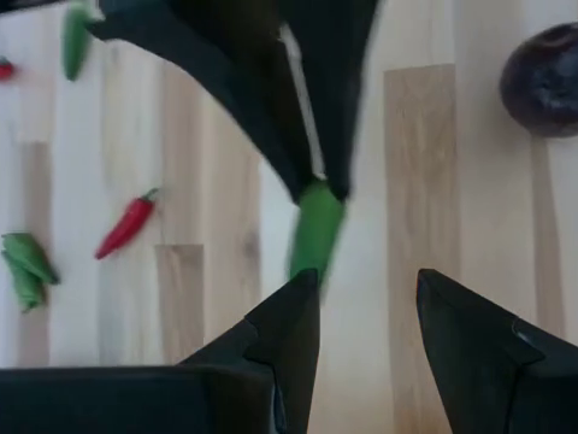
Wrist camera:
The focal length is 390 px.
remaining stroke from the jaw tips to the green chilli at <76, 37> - 23.1 cm
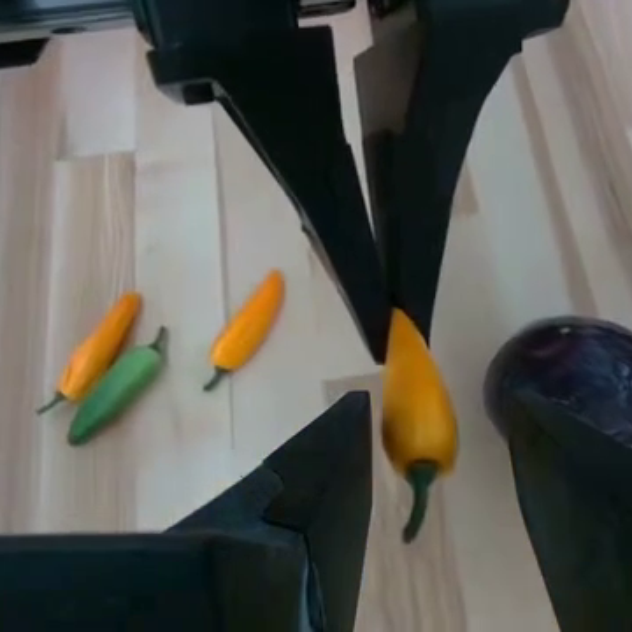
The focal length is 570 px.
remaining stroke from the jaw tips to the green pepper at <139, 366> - 13.8 cm
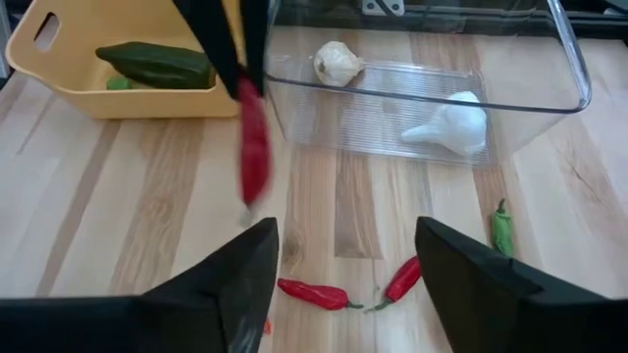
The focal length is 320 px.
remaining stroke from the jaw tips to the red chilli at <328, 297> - 9.7 cm
